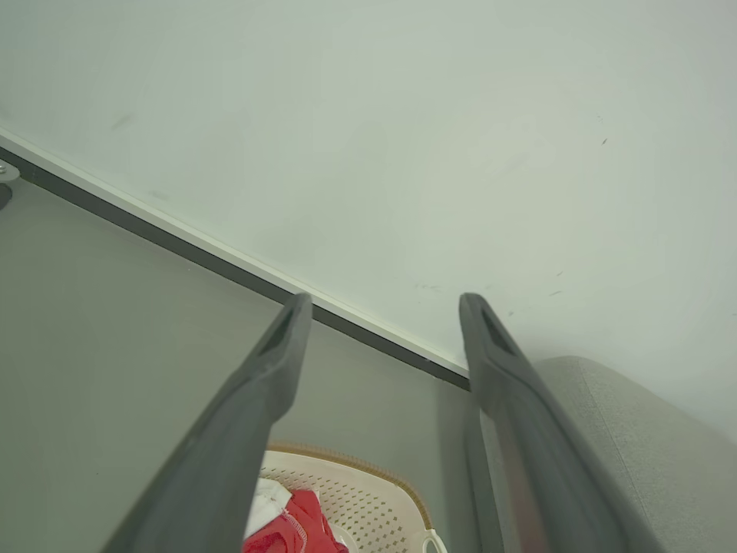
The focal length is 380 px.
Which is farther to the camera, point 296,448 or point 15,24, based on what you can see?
point 15,24

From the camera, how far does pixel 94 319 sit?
0.527 metres

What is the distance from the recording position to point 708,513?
45.2 centimetres

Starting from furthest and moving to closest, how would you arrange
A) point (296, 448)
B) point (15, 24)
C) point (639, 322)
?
point (639, 322)
point (15, 24)
point (296, 448)

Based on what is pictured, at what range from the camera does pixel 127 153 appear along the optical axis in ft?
1.887

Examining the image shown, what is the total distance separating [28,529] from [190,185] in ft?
1.563

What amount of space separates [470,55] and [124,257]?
60.9 cm

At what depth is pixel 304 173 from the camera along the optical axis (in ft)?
1.921

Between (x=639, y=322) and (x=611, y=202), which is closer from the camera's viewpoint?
(x=611, y=202)

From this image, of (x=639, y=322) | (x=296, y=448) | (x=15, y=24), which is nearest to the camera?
(x=296, y=448)

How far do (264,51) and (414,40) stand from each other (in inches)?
7.67

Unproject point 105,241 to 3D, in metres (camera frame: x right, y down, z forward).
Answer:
(-0.430, -0.057, 0.618)

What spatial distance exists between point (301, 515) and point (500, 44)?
0.626 m

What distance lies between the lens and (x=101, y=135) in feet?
1.834

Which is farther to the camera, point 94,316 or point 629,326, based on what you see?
point 629,326

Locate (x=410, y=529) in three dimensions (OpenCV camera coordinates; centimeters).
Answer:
(5.6, 33.0, 46.0)

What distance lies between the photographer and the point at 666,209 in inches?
23.56

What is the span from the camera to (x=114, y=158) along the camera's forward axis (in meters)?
0.580

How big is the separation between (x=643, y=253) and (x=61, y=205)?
1010mm

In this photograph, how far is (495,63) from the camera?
0.489 metres

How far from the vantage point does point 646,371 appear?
0.836 metres

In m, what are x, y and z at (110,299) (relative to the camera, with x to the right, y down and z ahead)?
(-0.385, 0.035, 0.560)

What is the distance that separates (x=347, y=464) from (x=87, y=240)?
0.535m
